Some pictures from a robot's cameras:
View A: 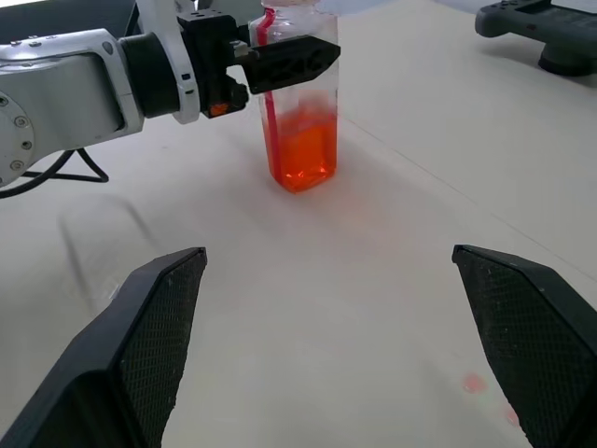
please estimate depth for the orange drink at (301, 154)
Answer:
30.3 cm
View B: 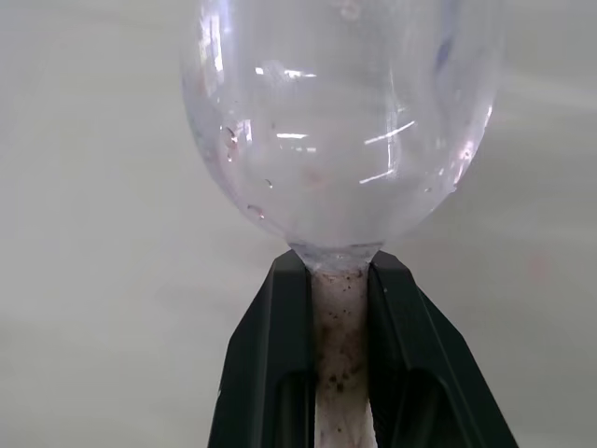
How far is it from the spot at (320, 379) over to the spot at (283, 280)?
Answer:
2.1 cm
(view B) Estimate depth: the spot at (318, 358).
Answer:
7.2 cm
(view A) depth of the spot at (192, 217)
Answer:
30.6 cm
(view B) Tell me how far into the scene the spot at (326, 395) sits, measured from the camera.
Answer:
7.1 cm
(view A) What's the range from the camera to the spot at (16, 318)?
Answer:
24.7 cm
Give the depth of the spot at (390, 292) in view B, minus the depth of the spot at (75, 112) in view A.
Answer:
-12.6 cm
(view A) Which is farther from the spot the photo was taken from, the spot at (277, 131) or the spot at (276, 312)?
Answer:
the spot at (277, 131)
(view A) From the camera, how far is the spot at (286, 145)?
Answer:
29.1 cm
